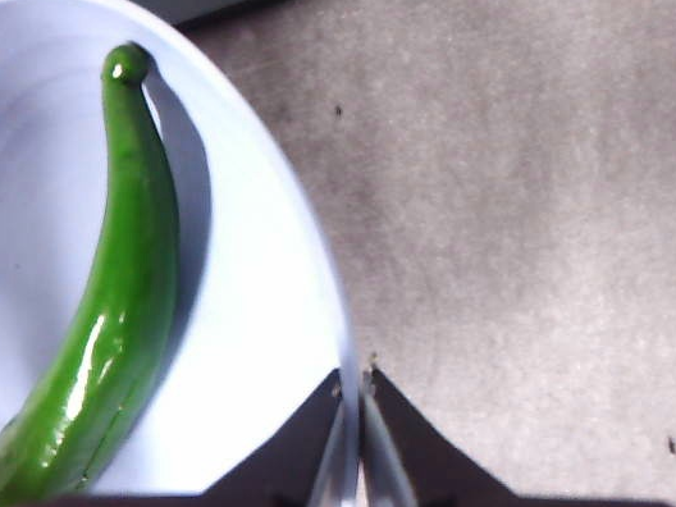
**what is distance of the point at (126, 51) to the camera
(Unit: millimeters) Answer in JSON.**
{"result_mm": 150}

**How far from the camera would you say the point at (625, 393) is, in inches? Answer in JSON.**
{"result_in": 7.3}

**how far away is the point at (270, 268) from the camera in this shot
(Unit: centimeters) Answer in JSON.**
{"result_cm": 14.6}

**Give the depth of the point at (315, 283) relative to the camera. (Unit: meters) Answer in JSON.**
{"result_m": 0.137}

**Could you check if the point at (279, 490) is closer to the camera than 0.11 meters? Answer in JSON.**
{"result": true}

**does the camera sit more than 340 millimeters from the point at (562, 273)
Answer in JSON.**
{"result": false}

